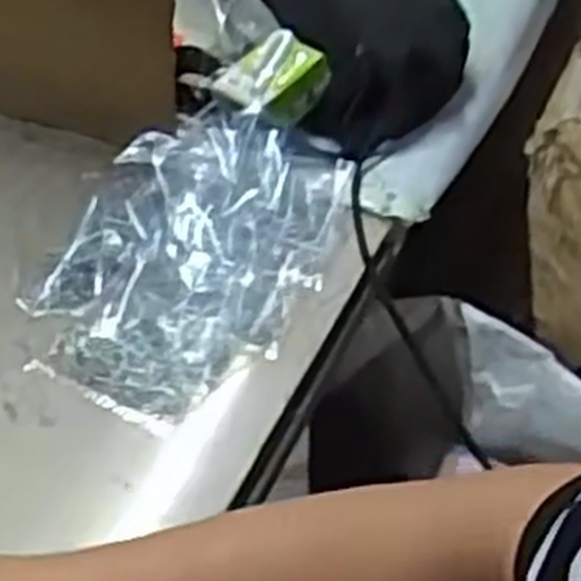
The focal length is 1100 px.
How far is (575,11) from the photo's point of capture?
63.68 inches

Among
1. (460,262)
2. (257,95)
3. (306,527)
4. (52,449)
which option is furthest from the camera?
(460,262)

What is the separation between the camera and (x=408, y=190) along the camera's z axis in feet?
2.61

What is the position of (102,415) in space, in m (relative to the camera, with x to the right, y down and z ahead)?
(-0.101, 0.067, 0.584)

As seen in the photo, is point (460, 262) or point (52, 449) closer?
point (52, 449)

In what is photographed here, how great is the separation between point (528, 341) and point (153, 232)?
0.30m

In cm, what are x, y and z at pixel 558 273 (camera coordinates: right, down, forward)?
(24.2, -1.6, 103.4)

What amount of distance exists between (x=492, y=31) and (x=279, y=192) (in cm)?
82.0

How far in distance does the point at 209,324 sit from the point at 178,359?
31mm

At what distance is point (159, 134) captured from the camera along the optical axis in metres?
0.76

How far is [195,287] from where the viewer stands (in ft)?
2.18

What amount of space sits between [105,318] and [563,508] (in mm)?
304

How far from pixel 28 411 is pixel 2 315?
0.09 m

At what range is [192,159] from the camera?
29.59 inches

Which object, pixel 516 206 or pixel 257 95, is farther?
pixel 516 206

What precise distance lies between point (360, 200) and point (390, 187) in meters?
0.03

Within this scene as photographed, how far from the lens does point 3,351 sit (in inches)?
24.20

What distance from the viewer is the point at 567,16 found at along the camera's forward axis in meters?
1.59

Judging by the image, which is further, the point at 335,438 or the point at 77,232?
the point at 335,438

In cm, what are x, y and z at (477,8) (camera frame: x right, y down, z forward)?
(23.9, -36.3, 144.3)

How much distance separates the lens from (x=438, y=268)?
1.12m

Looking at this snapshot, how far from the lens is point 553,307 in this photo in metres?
1.05

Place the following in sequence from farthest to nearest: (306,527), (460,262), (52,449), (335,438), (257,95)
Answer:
(460,262), (335,438), (257,95), (52,449), (306,527)
